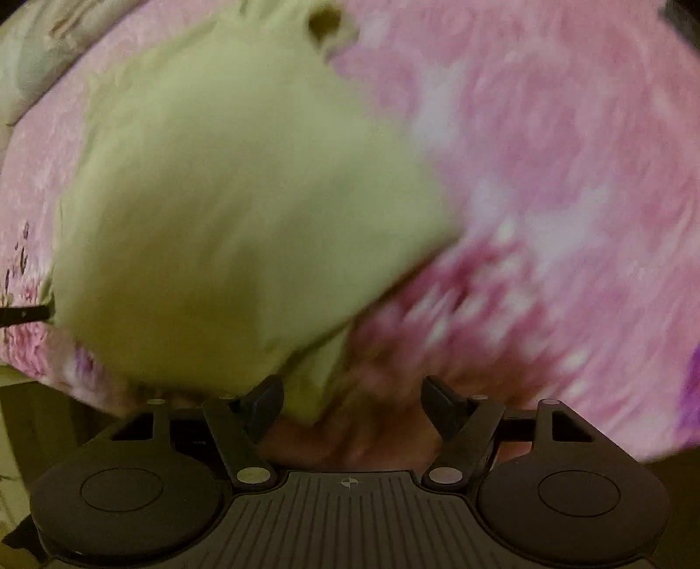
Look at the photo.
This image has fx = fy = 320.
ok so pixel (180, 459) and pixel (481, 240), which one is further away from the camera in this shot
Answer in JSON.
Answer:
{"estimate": "pixel (481, 240)"}
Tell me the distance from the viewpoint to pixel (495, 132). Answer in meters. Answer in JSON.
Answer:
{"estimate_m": 0.176}
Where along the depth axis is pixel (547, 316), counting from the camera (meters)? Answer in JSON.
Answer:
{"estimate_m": 0.162}
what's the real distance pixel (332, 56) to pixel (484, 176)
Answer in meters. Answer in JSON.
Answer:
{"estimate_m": 0.160}
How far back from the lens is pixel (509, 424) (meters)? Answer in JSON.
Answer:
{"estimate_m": 0.076}
